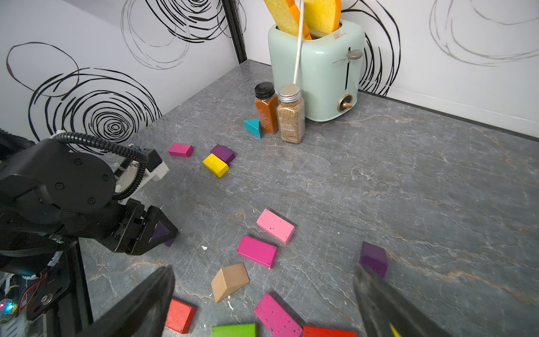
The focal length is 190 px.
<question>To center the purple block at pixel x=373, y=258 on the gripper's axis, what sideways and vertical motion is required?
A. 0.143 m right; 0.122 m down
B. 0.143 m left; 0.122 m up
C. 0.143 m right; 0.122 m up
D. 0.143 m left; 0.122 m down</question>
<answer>A</answer>
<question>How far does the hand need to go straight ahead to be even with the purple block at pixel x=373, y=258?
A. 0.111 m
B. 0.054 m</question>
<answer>A</answer>
